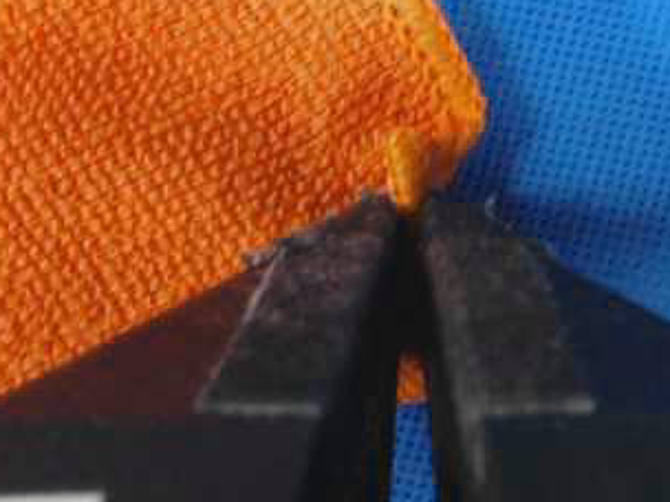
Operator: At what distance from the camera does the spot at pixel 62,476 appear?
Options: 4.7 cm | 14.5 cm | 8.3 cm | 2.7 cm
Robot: 8.3 cm
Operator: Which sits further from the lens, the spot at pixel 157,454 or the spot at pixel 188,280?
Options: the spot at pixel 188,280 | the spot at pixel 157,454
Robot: the spot at pixel 188,280
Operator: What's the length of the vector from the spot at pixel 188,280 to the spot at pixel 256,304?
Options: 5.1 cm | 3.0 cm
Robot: 5.1 cm
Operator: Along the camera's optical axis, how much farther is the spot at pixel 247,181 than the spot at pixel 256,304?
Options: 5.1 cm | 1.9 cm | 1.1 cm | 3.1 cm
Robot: 5.1 cm
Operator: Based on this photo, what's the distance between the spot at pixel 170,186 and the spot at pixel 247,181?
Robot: 0.9 cm
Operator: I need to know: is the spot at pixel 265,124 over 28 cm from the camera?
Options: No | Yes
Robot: No
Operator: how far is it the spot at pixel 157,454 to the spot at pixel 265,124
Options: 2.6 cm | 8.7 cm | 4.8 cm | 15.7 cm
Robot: 8.7 cm
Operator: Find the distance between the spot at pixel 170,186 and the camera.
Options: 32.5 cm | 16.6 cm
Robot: 16.6 cm
